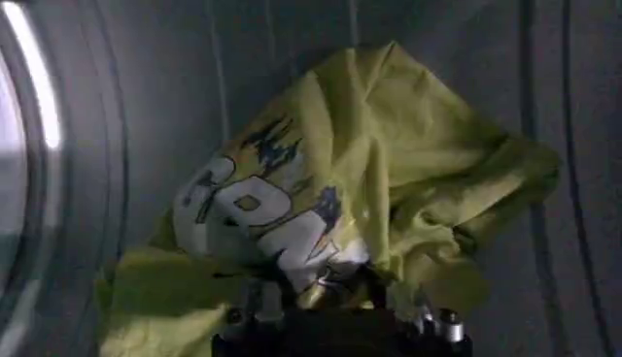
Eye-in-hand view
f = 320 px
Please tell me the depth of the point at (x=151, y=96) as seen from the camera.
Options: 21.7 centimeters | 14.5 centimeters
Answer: 21.7 centimeters
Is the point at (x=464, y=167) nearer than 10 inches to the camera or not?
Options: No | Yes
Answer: Yes
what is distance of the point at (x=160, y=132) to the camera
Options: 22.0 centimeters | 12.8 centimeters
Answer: 22.0 centimeters
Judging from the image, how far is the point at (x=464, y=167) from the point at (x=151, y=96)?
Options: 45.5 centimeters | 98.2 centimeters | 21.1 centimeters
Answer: 21.1 centimeters
